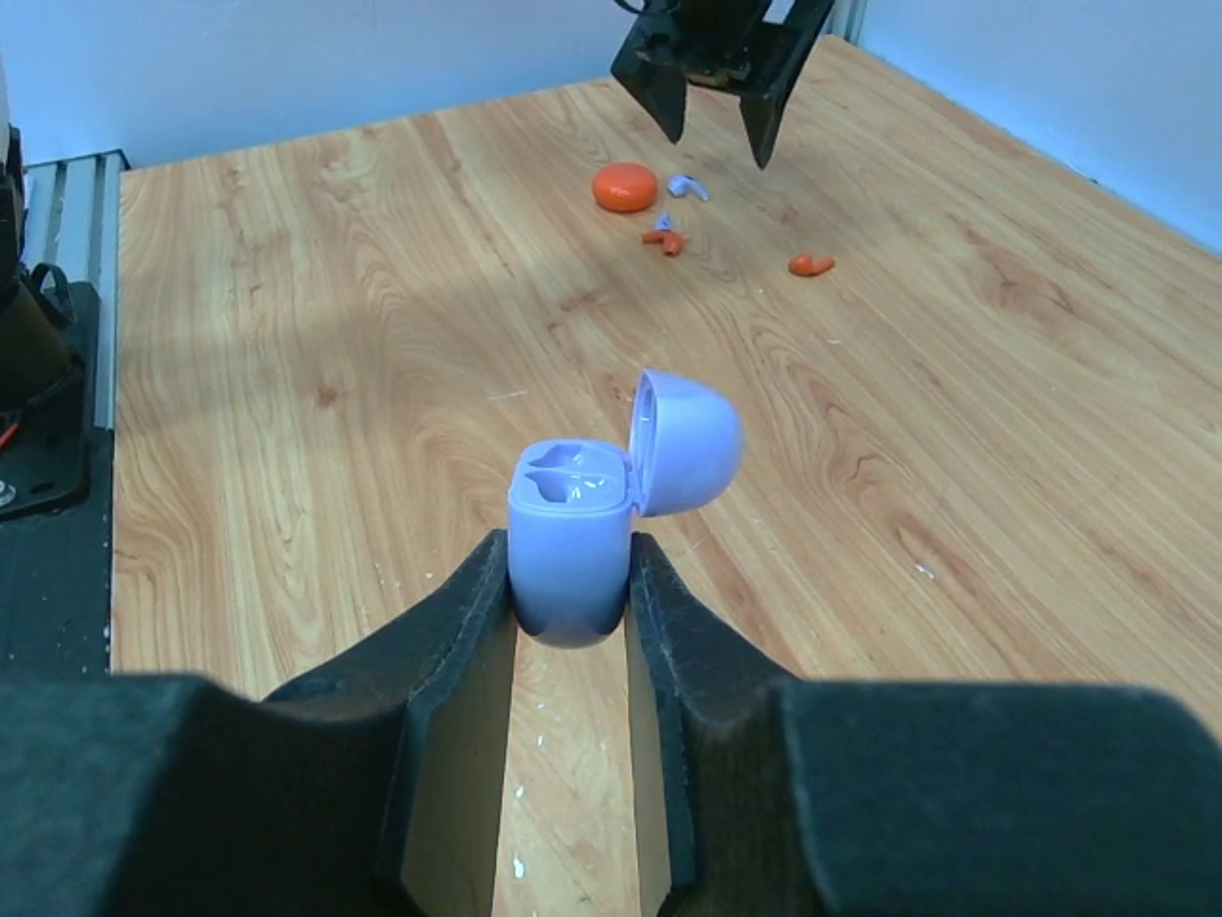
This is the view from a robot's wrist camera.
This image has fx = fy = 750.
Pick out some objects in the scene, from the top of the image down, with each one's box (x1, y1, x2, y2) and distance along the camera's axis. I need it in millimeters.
small orange plastic piece: [592, 162, 659, 214], 542 mm
small orange plastic piece: [789, 252, 836, 277], 496 mm
small light blue piece: [508, 371, 745, 648], 119 mm

